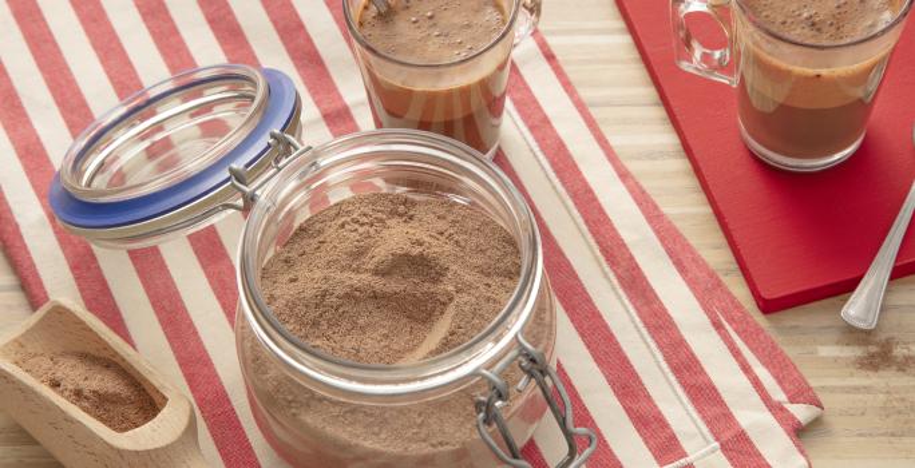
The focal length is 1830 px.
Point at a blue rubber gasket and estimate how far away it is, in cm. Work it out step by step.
Pixel: (187, 186)
Edge pixels: (67, 223), (294, 108)
Apparent size = sqrt((294 - 67)^2 + (223 - 108)^2) = 254 px
Real size: about 9.4 cm
Distance from the camera = focal length * real size / apparent size = 1830 * 9.4 / 254 = 67.7 cm
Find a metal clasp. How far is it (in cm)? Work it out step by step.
Pixel: (277, 163)
Edge pixels: (224, 207), (296, 139)
Apparent size = sqrt((296 - 224)^2 + (207 - 139)^2) = 99 px
Real size: about 3.6 cm
Distance from the camera = focal length * real size / apparent size = 1830 * 3.6 / 99 = 66.5 cm
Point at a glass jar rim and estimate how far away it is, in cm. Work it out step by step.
Pixel: (396, 372)
Edge pixels: (241, 300), (541, 254)
Apparent size = sqrt((541 - 241)^2 + (300 - 254)^2) = 304 px
Real size: about 10.1 cm
Distance from the camera = focal length * real size / apparent size = 1830 * 10.1 / 304 = 60.8 cm
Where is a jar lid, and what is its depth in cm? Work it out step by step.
Pixel: (171, 153)
Edge pixels: (59, 219), (292, 83)
Apparent size = sqrt((292 - 59)^2 + (219 - 83)^2) = 270 px
Real size: about 10.4 cm
Distance from the camera = focal length * real size / apparent size = 1830 * 10.4 / 270 = 70.5 cm
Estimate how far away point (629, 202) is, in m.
0.740
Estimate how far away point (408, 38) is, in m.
0.710
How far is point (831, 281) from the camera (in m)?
0.709
